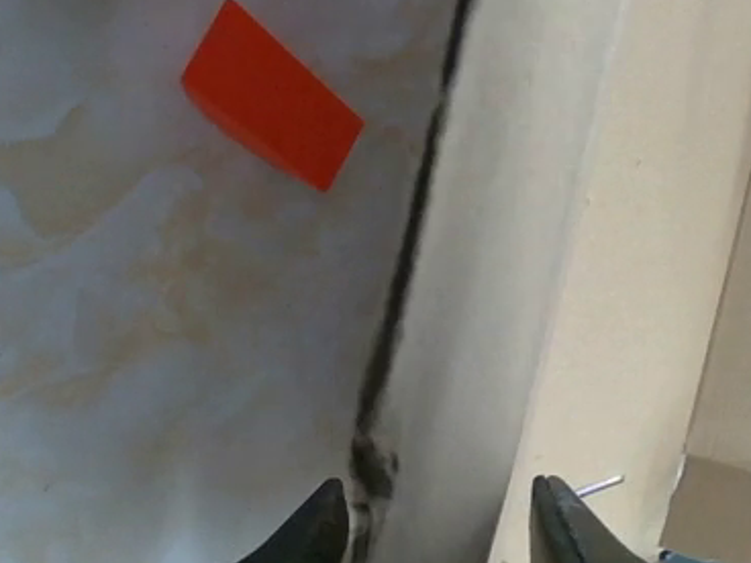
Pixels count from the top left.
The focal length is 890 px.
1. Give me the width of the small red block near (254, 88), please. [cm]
It measures about 2.7 cm.
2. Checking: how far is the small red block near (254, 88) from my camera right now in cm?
Depth: 22.5 cm.
